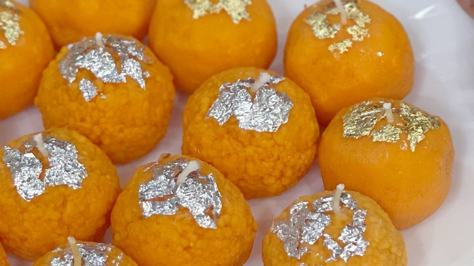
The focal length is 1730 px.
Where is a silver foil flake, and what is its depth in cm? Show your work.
Pixel: (316, 225)
Opposite edges: (273, 229), (363, 229)
Size in pixels = 363 - 273 = 90 px
Actual size: about 2.5 cm
Depth = focal length * actual size / size in pixels = 1730 * 2.5 / 90 = 48.1 cm
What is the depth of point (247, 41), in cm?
51.5
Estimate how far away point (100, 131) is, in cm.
50.5
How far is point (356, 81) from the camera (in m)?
0.505
